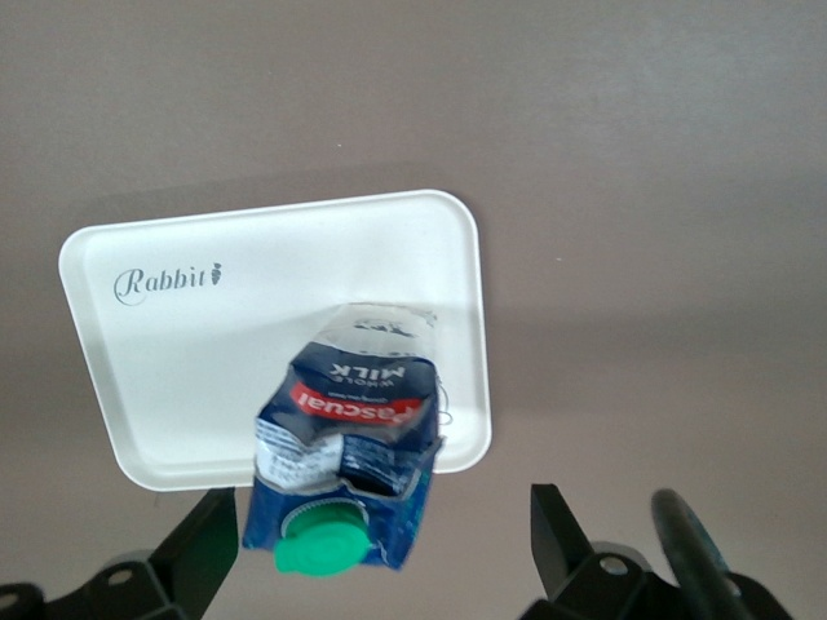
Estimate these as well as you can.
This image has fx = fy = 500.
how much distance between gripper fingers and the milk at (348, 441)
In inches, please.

roughly 1.1 inches

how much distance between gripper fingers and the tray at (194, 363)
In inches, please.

roughly 10.8 inches

